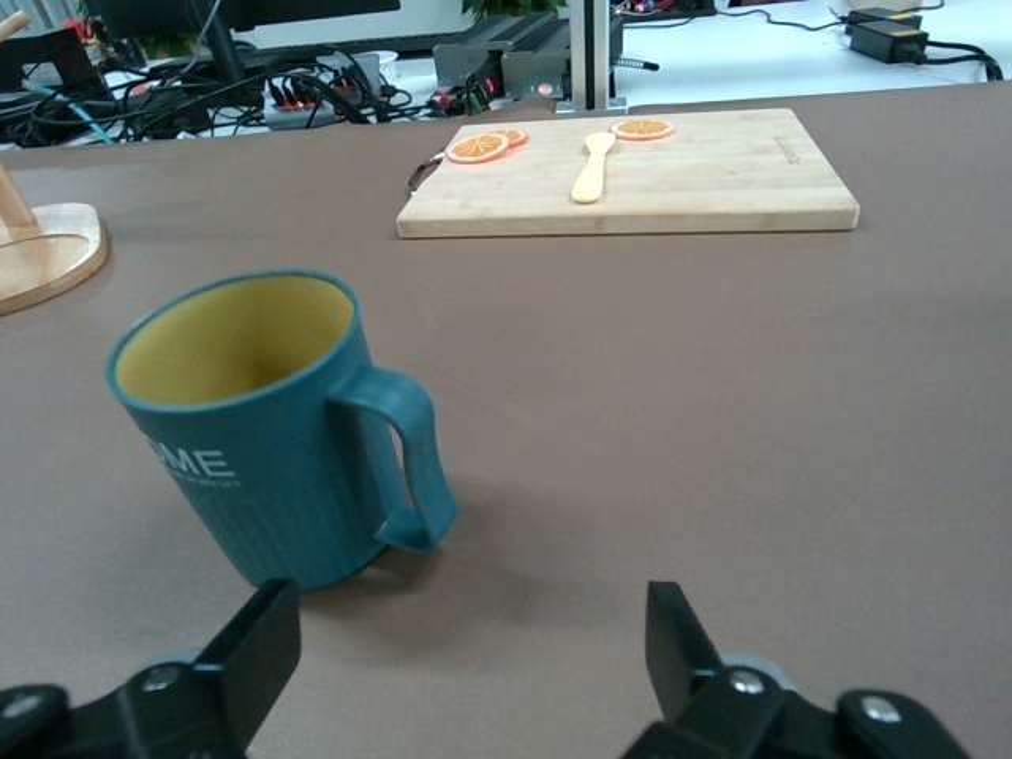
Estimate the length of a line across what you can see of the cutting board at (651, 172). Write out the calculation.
Real span ≈ 32.3 cm
Endpoints: (431, 176), (833, 169)
Span in the image = √((833 − 431)² + (176 − 169)²) = 402 px
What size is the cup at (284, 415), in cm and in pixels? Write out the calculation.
Real span ≈ 12.2 cm
Endpoints: (196, 289), (380, 551)
Span in the image = √((380 − 196)² + (551 − 289)²) = 320 px
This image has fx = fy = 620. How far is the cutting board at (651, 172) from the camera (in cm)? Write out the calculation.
Depth = focal length × real span / span in the image = 620 × 32.3 / 402 = 49.8 cm
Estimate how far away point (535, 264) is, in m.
0.426
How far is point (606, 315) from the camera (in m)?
0.367
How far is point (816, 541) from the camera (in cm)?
23.1
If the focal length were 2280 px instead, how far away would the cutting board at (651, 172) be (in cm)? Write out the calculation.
Depth = focal length × real span / span in the image = 2280 × 32.3 / 402 = 183.2 cm
